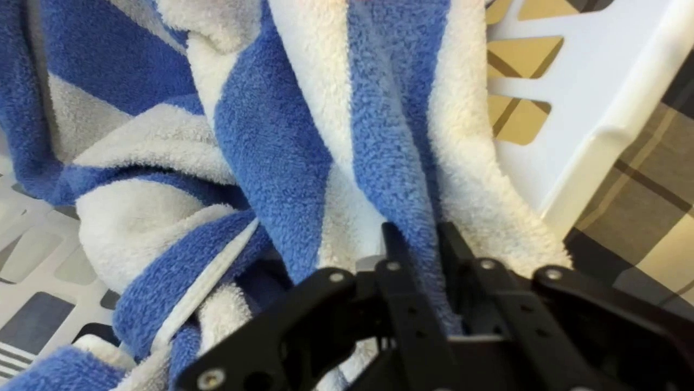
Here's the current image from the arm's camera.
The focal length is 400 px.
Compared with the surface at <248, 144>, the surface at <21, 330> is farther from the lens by 16.2 cm.
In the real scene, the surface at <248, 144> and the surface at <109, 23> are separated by 19.9 cm, point to point.
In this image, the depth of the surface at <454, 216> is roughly 17.0 cm.
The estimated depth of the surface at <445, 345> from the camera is 8.4 cm.
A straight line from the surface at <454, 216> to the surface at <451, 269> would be 3.2 cm long.
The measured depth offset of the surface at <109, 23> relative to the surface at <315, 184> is 11.6 cm.
